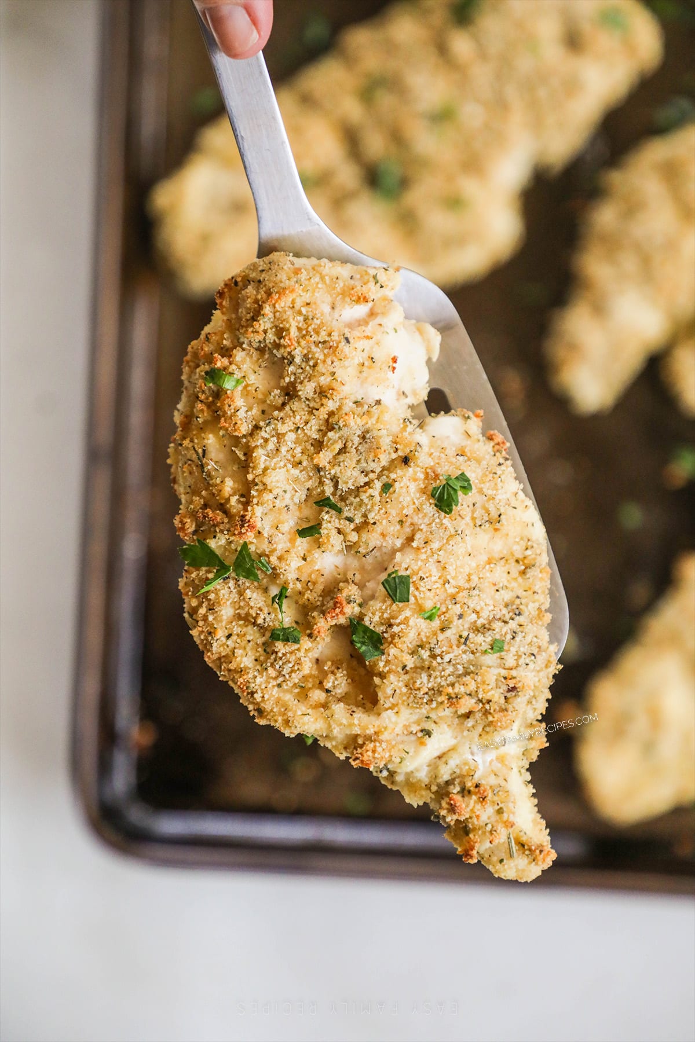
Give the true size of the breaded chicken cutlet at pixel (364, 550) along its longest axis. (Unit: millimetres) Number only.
156
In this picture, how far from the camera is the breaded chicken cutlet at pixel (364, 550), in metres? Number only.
0.253
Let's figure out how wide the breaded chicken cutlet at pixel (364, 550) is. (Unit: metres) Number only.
0.082
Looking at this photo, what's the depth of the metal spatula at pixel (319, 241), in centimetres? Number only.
28.1
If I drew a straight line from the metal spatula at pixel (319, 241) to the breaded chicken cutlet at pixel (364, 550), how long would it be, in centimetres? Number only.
8.4
